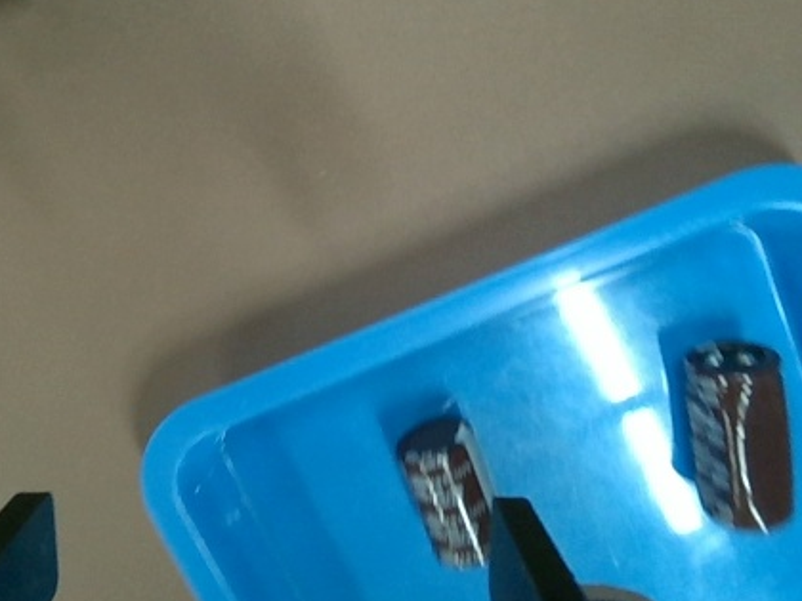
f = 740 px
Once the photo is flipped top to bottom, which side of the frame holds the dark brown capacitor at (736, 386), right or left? Right.
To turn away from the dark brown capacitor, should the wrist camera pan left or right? Left.
